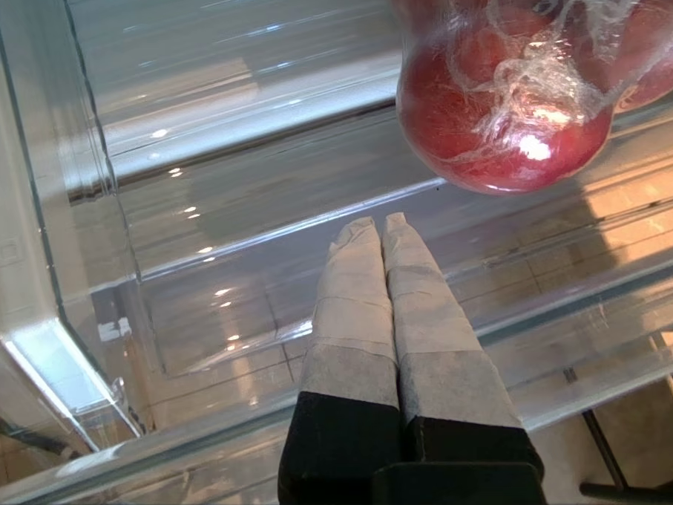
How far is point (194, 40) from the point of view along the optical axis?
0.895 ft

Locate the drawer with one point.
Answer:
(277, 213)

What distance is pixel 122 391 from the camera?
22.1 centimetres

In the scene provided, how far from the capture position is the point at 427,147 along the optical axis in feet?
0.665

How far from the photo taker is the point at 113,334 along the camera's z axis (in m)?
0.226

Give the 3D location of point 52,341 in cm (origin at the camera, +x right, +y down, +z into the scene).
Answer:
(-11.2, 3.5, 18.8)

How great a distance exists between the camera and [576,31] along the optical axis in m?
0.184

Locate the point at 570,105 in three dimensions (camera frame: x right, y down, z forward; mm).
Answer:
(89, -56, 180)

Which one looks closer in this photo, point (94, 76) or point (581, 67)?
point (581, 67)

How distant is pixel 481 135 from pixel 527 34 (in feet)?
0.139

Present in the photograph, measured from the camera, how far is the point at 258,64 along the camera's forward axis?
0.904ft

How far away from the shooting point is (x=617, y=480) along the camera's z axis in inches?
37.63

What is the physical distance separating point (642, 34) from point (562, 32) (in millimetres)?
36

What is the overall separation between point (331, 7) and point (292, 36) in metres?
0.029

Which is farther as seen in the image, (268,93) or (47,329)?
(268,93)

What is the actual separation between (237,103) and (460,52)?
14.2cm

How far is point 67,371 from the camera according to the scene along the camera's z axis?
19.9 cm
